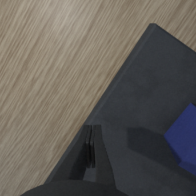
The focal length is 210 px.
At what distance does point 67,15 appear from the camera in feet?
2.75

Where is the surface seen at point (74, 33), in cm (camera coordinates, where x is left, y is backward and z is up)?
(9.6, -86.3, 26.7)

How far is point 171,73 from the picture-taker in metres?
0.19

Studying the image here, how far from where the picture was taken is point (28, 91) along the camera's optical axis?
37.80 inches

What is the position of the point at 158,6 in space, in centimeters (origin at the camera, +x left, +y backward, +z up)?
(-24.4, -80.9, 36.9)

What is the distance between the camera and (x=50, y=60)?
907 mm

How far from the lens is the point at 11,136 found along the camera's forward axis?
41.12 inches

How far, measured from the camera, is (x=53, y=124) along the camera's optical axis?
1.01 meters

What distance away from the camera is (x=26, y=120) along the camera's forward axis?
1.01 metres

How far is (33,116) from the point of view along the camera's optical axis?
3.288 ft

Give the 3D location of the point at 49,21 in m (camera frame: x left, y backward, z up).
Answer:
(0.197, -0.851, 0.313)

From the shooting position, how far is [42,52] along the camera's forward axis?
0.90 meters
